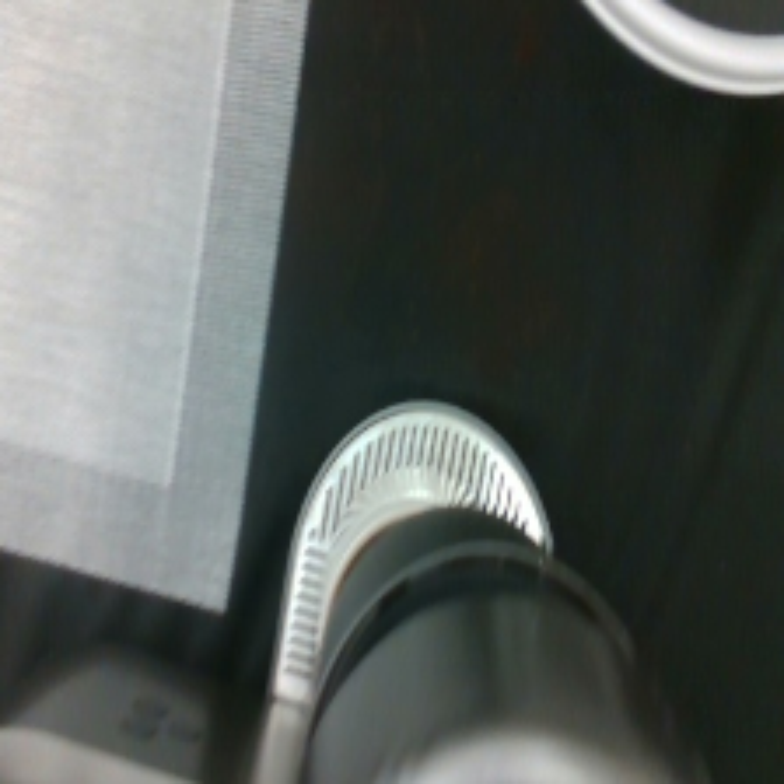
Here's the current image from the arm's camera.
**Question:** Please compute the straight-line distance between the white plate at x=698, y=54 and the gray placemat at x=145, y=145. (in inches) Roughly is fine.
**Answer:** 12 in.

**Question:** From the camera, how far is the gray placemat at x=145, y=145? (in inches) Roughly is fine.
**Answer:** 19 in.

